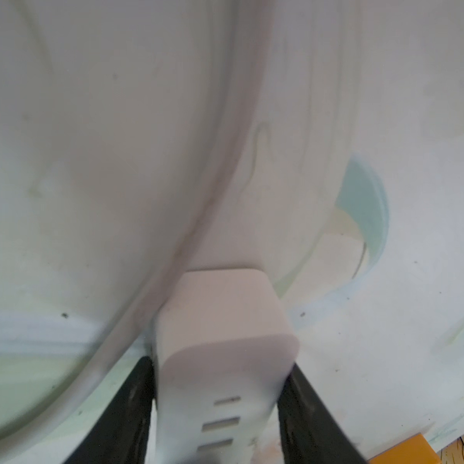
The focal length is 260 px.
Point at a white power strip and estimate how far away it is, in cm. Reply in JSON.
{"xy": [226, 340], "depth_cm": 6.7}
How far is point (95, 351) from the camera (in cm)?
8.8
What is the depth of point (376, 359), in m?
0.171
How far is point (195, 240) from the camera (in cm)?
7.8
